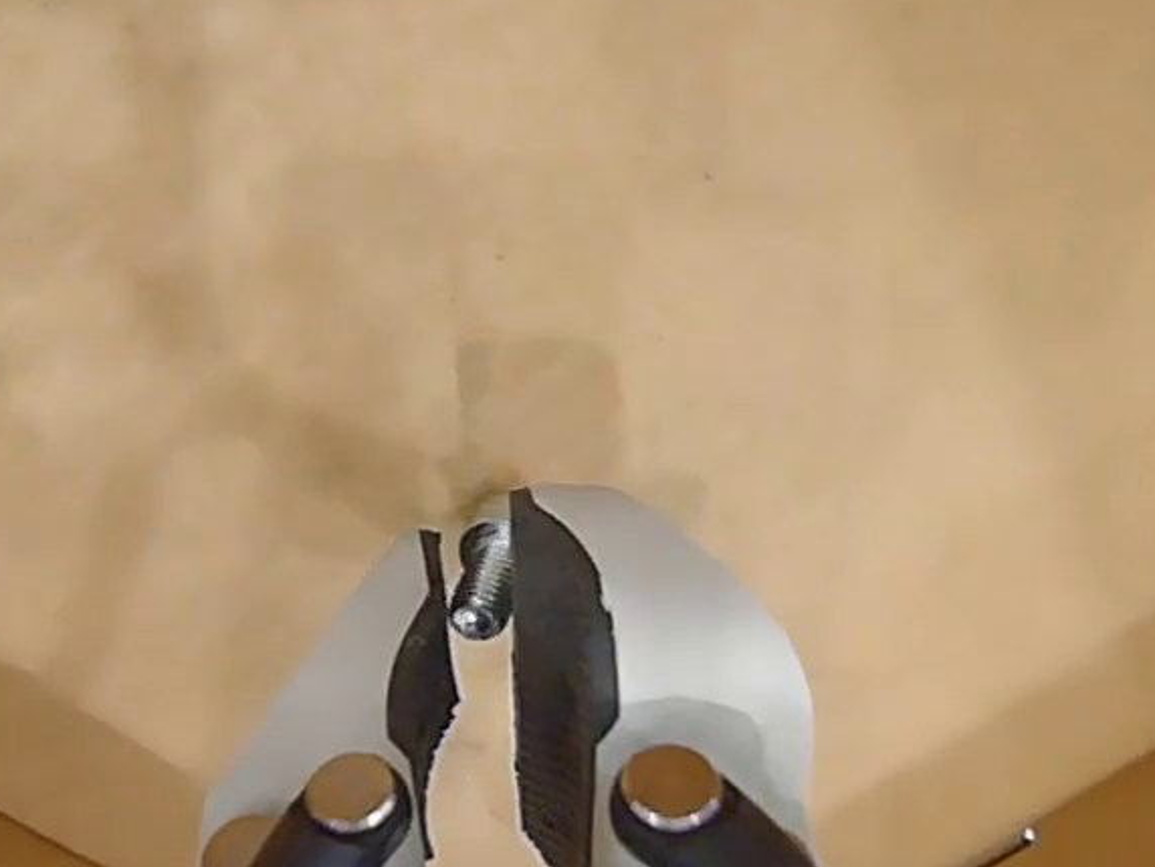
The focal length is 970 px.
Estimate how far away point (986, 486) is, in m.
0.151
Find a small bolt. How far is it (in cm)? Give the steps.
Pixel: (481, 579)
Edges: (478, 642), (483, 520)
Span in pixels = sqrt((483 - 478)**2 + (642 - 520)**2) = 122 px
Real span ~ 1.7 cm
Distance = focal length * real span / span in pixels = 970 * 1.7 / 122 = 13.5 cm
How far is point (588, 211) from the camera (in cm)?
11.5
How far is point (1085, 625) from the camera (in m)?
0.175
